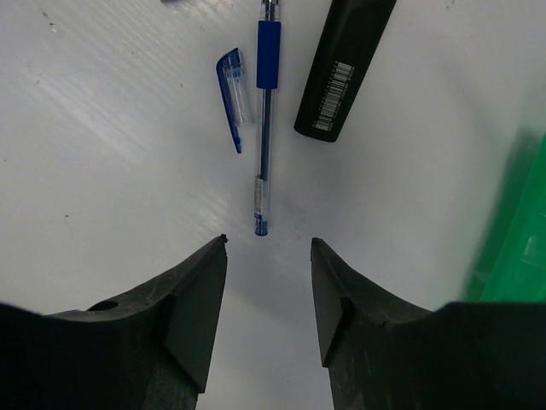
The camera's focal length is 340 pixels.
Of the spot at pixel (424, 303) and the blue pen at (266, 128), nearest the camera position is the blue pen at (266, 128).
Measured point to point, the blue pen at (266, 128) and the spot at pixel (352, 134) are 0.047 m apart.
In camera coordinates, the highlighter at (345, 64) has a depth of 0.151 m.
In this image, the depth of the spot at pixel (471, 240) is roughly 0.224 m.
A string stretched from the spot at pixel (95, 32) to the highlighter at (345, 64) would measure 0.113 m.
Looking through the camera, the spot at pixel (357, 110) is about 0.176 m away.
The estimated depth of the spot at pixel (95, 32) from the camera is 0.147 m.
